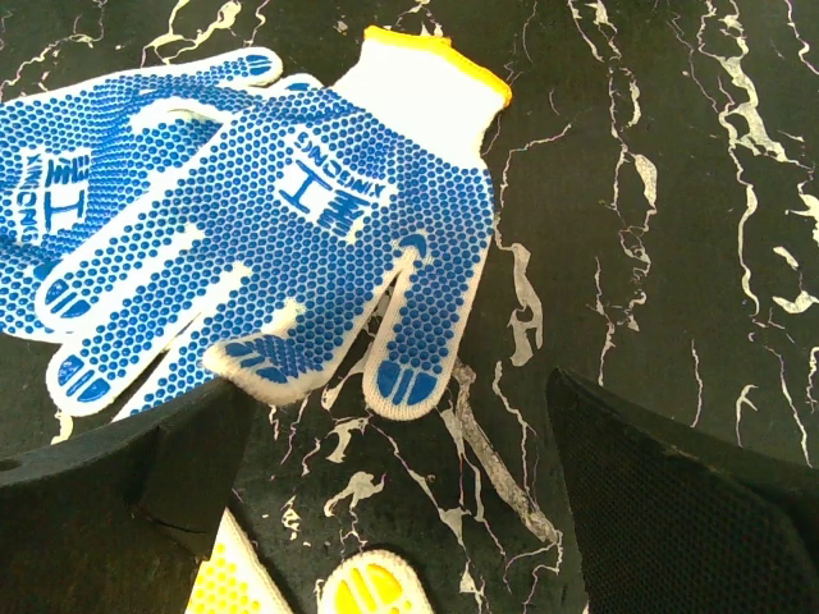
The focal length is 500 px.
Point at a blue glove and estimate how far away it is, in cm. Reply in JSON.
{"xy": [346, 191], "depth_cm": 21.1}
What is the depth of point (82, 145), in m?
0.226
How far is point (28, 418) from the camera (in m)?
0.188
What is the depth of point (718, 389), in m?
0.186
